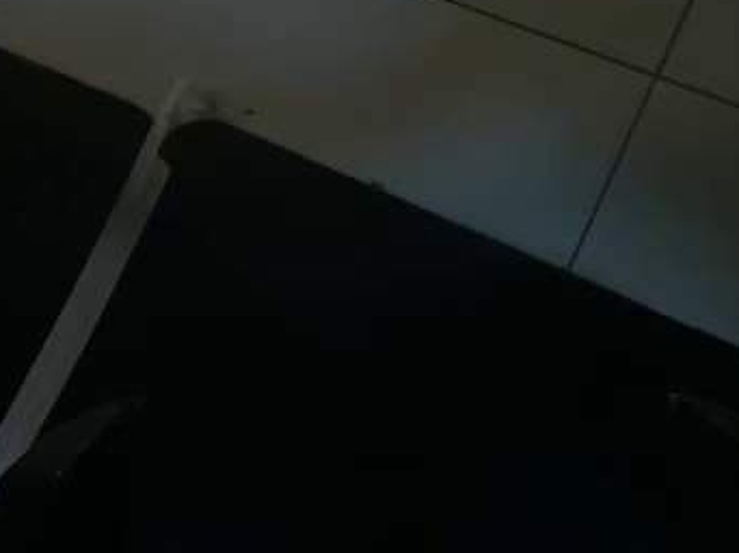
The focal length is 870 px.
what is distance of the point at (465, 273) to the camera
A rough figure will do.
I'd estimate 36 cm.

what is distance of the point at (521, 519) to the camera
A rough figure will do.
I'd estimate 33 cm.

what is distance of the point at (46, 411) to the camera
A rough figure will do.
I'd estimate 35 cm.

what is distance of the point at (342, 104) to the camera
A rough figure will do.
I'd estimate 38 cm.

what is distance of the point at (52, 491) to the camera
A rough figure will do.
I'd estimate 8 cm.

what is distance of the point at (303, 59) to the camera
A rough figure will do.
I'd estimate 39 cm.

